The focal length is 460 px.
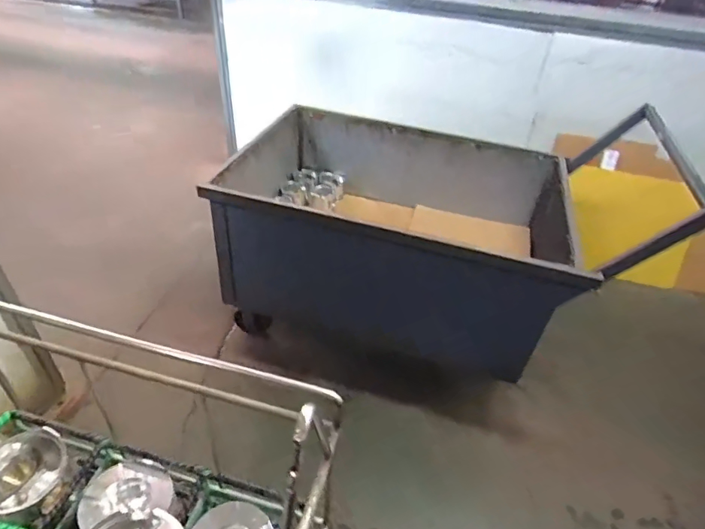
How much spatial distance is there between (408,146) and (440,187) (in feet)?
1.025

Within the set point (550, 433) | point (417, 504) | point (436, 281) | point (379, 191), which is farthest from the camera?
point (379, 191)

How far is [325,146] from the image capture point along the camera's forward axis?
78.31 inches

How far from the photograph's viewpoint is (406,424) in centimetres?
150.8

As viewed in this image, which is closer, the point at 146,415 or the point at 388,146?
the point at 146,415

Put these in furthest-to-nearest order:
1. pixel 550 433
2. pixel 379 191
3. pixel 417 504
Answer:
pixel 379 191 > pixel 550 433 > pixel 417 504

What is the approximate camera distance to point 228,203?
140.2 cm

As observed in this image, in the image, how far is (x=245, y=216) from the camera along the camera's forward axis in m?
1.452

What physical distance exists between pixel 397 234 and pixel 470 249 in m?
0.228

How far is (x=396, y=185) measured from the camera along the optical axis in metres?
2.158

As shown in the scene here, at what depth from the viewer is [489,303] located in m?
1.484

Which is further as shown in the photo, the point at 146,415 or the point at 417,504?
the point at 146,415

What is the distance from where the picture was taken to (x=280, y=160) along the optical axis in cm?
182.2

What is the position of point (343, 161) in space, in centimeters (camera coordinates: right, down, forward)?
(-3.8, -45.5, 203.9)

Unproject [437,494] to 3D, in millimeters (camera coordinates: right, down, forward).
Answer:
(251, 683, 1364)

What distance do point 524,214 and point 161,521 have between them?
6.233 feet

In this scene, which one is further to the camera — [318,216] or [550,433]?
[550,433]

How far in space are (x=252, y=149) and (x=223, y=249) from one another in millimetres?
388

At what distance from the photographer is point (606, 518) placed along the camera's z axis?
1.423m

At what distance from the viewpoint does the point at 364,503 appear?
4.453 feet

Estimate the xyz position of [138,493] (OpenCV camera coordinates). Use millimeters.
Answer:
(-285, 305, 614)

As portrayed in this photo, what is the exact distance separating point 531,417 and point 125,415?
1.509 metres

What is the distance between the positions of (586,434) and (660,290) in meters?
0.946
